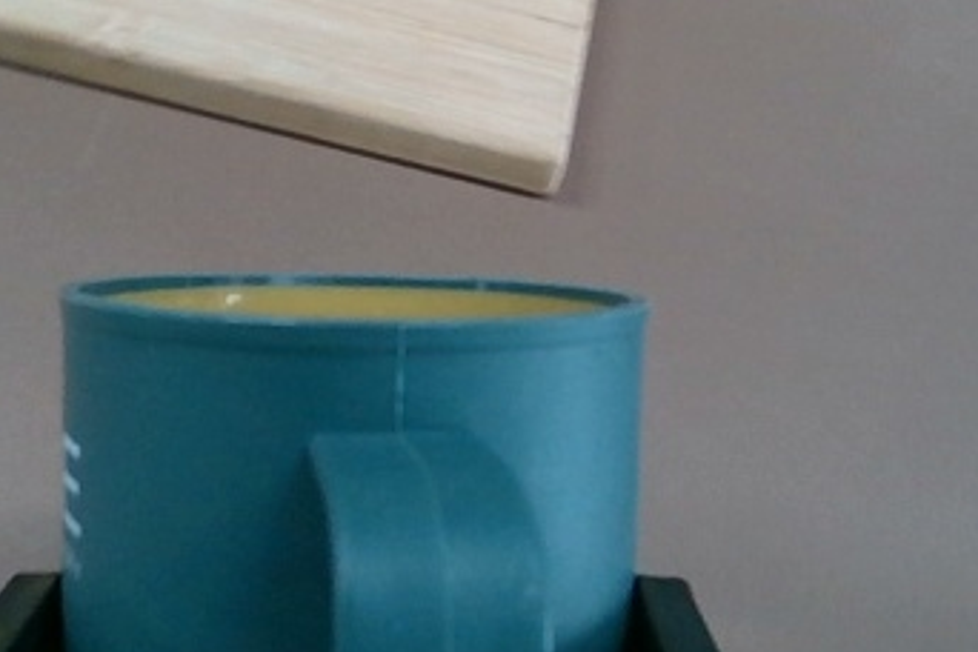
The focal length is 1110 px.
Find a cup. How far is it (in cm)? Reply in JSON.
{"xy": [356, 490], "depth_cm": 10.7}
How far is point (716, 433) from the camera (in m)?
0.296
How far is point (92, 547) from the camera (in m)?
0.124
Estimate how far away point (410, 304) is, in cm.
19.3
